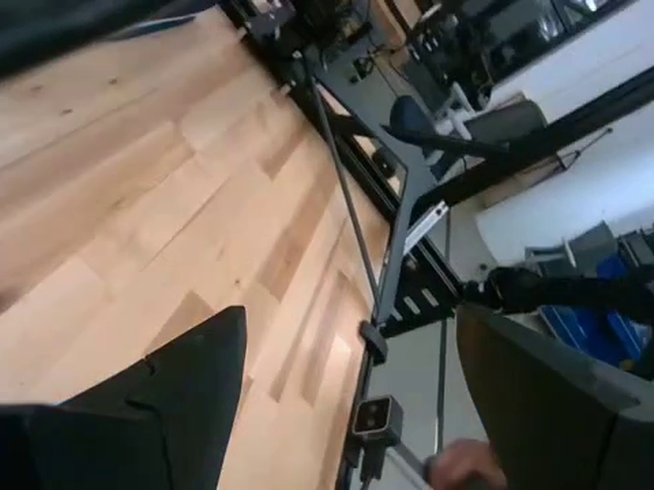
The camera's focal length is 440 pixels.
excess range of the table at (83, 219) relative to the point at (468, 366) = 24.5 centimetres
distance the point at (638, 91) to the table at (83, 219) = 69.3 centimetres
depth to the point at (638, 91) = 60.4 centimetres
